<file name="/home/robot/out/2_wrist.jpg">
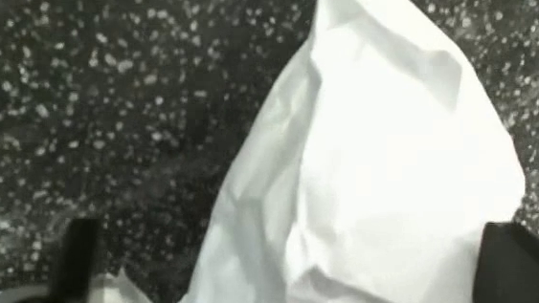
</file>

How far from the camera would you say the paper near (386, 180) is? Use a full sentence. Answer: Seen from the camera, the paper near (386, 180) lies at a depth of 154 mm.
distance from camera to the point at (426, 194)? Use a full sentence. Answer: Relative to the camera, the point at (426, 194) sits at a depth of 157 mm.
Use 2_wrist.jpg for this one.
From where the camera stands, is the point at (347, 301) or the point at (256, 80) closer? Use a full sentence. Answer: Between the point at (347, 301) and the point at (256, 80), the one more in the foreground is the point at (347, 301).
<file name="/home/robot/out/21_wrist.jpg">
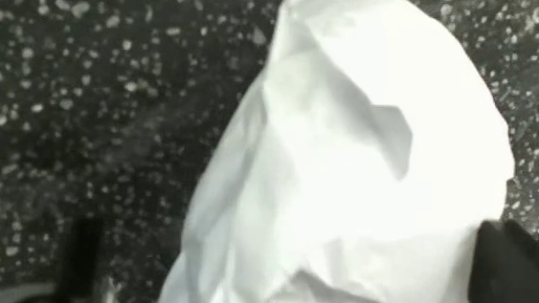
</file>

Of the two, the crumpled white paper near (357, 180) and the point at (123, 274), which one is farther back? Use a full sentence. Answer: In this photo, of the crumpled white paper near (357, 180) and the point at (123, 274), the more distant one is the point at (123, 274).
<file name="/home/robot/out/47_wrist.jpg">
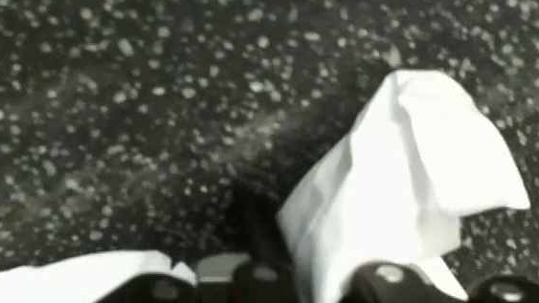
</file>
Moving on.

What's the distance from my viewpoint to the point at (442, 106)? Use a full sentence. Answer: In camera coordinates, the point at (442, 106) has a depth of 166 mm.
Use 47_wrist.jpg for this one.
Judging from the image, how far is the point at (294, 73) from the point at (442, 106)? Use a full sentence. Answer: The distance of the point at (294, 73) from the point at (442, 106) is about 35 mm.
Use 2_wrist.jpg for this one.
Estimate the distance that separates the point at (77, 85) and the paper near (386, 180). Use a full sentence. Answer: The actual distance between the point at (77, 85) and the paper near (386, 180) is close to 75 mm.
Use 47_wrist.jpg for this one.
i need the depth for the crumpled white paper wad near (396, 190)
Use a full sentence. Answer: The depth of the crumpled white paper wad near (396, 190) is 149 mm.
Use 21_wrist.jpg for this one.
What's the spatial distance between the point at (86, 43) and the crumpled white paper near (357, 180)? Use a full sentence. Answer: The distance separating the point at (86, 43) and the crumpled white paper near (357, 180) is roughly 64 mm.
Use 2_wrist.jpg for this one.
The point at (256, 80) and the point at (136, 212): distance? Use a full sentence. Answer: The point at (256, 80) and the point at (136, 212) are 49 mm apart.
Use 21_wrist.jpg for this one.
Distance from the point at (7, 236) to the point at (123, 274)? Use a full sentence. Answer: The point at (7, 236) lies at a distance from the point at (123, 274) of about 34 mm.
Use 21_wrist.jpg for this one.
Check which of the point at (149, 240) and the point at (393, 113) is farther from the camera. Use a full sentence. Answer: Ranking the point at (149, 240) and the point at (393, 113) by depth, the farther comes out as the point at (149, 240).
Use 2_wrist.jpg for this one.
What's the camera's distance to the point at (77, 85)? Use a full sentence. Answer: The distance from the camera to the point at (77, 85) is 166 mm.
